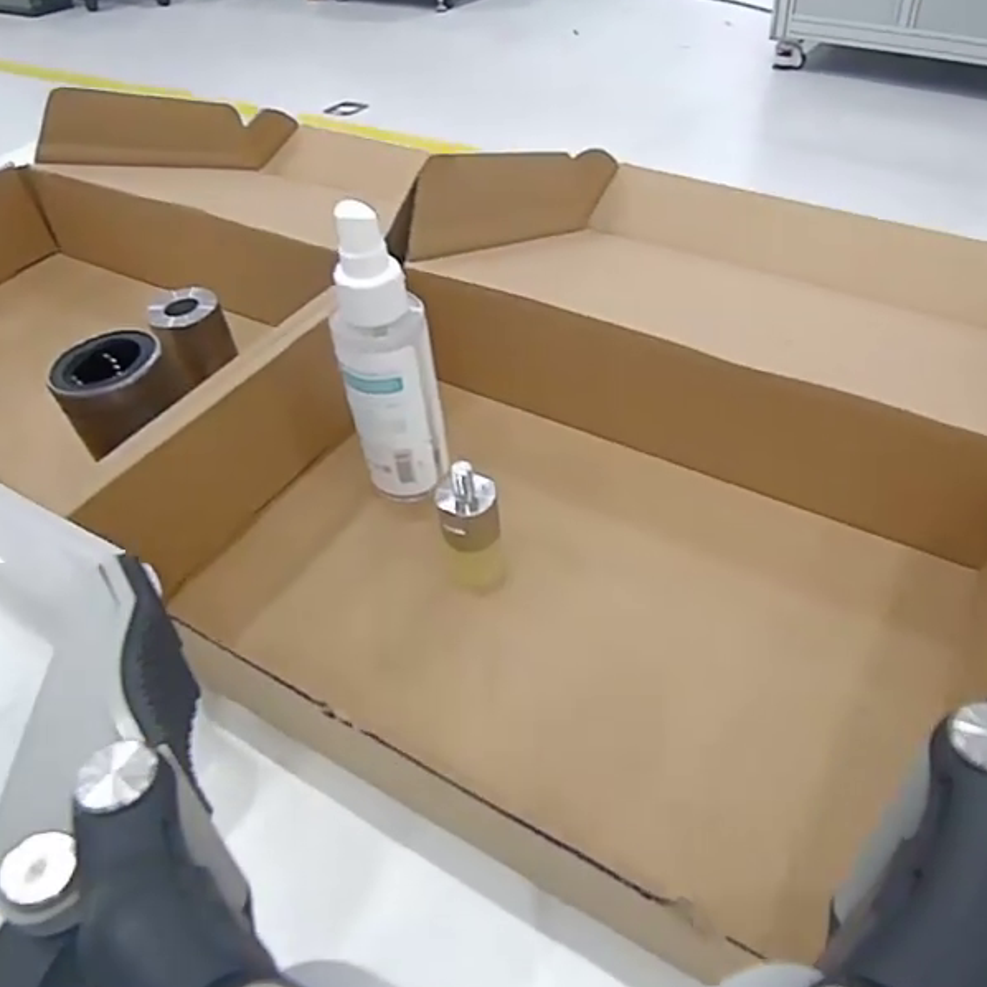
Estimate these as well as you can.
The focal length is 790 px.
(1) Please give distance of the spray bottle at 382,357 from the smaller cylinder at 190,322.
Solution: 11.3 cm.
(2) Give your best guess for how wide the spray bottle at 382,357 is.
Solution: 3.9 cm.
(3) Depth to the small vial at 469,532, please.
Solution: 32.7 cm.
